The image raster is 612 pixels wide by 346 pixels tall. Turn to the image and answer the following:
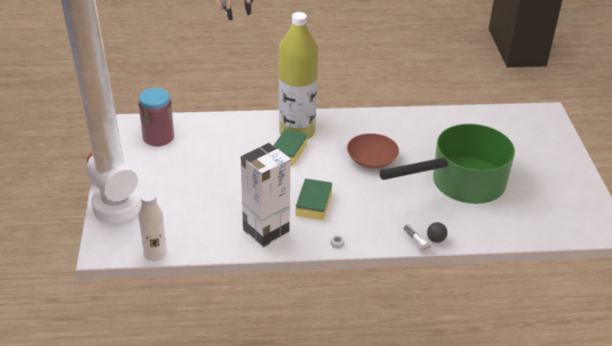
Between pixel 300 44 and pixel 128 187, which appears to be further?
pixel 300 44

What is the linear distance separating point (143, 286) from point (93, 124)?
51.30 inches

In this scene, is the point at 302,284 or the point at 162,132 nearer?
the point at 162,132

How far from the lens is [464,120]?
2.117 m

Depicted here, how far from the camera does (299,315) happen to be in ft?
9.123

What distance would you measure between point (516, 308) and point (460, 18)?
1931 millimetres

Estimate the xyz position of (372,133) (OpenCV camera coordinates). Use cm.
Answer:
(15.6, -9.2, 201.3)

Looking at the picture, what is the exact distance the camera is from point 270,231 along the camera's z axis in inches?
68.60

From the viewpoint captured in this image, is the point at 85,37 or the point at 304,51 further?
the point at 304,51

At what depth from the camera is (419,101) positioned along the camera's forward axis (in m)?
3.737

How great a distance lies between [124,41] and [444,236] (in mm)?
2691

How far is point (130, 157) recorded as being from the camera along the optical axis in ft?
6.473

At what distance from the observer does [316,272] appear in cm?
293.0

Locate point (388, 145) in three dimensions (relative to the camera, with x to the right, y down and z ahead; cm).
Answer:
(19.2, -6.5, 200.0)

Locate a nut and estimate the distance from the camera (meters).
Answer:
[337, 239], 1.770 meters

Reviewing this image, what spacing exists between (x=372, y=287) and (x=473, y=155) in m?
1.001

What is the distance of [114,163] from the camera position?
172.5 cm

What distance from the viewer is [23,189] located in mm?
3227

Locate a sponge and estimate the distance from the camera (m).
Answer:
(314, 199), 1.828 m
